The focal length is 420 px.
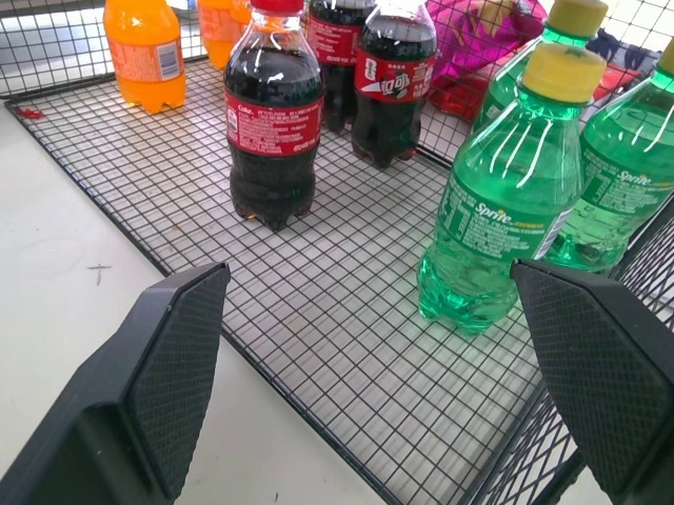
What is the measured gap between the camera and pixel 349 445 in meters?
0.211

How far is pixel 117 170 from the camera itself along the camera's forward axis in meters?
0.341

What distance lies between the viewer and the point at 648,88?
0.758 feet

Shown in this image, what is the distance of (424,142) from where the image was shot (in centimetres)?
43.6

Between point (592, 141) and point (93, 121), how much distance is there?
16.27 inches

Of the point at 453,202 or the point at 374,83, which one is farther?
the point at 374,83

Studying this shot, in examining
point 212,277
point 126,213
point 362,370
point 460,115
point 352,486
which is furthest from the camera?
point 460,115

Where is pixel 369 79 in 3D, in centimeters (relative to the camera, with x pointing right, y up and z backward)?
(2.9, 13.5, -32.5)

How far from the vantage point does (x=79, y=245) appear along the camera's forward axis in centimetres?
27.9

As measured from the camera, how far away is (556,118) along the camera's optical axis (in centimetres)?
17.8

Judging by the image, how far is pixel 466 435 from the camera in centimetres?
22.2

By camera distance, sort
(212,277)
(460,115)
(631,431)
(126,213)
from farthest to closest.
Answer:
(460,115) > (126,213) > (212,277) > (631,431)

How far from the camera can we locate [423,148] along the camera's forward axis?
42.5 centimetres

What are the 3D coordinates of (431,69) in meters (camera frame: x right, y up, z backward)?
(0.079, 0.144, -0.328)

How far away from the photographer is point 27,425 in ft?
0.647

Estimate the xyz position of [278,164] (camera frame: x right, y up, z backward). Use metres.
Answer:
(-0.036, 0.057, -0.274)

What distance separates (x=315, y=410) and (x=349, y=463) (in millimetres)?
32

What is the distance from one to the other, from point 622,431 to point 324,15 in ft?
1.157

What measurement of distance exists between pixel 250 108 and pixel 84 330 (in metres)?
0.161

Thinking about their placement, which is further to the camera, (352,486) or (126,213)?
(126,213)

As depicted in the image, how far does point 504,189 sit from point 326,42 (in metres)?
0.230

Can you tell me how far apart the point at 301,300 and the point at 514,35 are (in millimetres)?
388

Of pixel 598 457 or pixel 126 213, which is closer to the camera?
pixel 598 457
